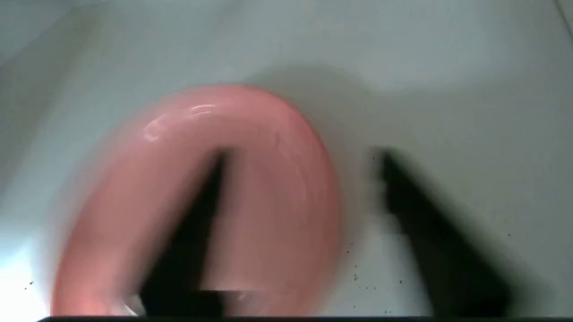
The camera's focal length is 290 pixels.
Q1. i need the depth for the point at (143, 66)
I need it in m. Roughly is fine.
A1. 0.28

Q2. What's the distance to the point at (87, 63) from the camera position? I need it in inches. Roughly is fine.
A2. 12

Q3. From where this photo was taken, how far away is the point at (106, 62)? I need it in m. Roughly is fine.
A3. 0.30

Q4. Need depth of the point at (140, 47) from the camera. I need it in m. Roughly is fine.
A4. 0.29

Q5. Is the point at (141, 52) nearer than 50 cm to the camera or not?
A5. yes

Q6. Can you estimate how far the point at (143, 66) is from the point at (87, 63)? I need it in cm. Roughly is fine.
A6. 9

